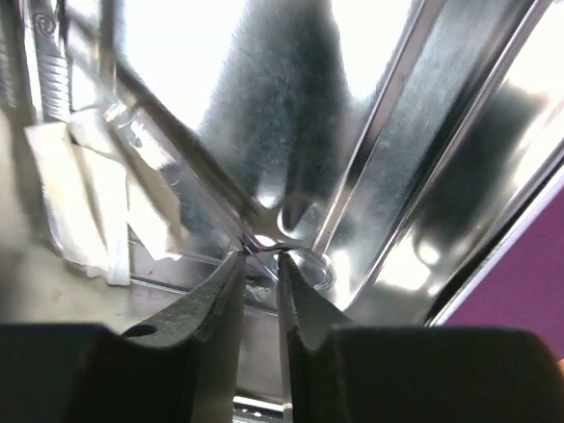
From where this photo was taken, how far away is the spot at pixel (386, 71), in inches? 4.5 in.
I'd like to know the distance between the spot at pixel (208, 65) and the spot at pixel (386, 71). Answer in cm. 5.5 cm or so.
